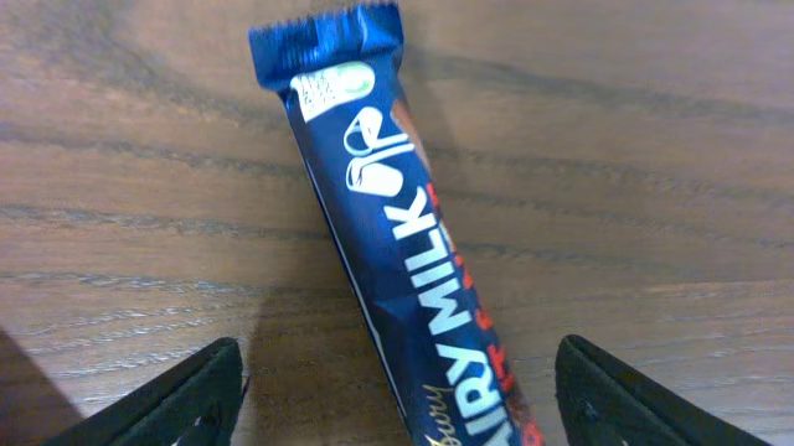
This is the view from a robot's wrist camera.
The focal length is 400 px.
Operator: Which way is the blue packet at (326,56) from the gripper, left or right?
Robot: left
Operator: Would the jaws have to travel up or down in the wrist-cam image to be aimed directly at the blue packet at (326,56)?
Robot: up
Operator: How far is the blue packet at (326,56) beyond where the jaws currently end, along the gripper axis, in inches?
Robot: 1.3 in
